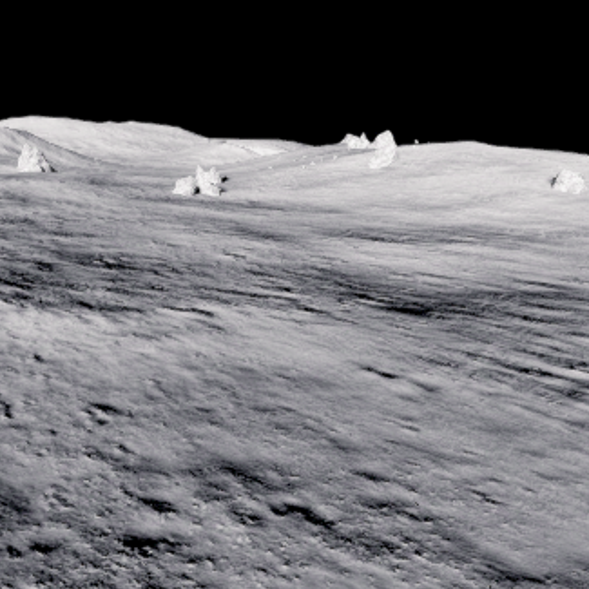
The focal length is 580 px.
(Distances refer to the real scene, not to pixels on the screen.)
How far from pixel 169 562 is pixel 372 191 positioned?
74.3 m

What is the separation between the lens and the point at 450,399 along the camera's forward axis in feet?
51.2

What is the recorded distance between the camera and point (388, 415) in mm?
13901

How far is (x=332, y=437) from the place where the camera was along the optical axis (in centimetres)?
1223

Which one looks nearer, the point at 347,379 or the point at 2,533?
the point at 2,533

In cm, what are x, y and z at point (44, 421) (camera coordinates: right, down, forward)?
(-511, 255, 1095)

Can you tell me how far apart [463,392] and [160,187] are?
71474 millimetres

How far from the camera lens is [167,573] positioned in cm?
708

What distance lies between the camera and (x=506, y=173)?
83.3 metres

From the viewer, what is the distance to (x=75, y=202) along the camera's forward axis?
194 feet

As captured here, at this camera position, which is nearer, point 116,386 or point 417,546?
point 417,546

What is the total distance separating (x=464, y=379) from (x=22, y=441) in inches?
484

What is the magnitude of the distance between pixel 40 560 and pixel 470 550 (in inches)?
251

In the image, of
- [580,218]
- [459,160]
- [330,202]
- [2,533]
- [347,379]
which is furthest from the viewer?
[459,160]

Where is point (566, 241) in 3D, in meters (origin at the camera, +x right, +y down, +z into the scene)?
(21.72, -3.58, 54.94)

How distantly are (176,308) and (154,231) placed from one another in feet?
78.8

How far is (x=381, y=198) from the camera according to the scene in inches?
2981

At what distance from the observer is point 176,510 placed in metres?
8.60

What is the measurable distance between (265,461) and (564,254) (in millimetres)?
43461

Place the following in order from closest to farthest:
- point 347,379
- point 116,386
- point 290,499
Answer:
point 290,499 → point 116,386 → point 347,379

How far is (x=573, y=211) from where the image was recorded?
69395 mm

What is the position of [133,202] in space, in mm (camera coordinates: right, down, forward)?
(-17832, -9865, 64137)

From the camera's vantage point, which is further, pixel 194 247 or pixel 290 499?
pixel 194 247
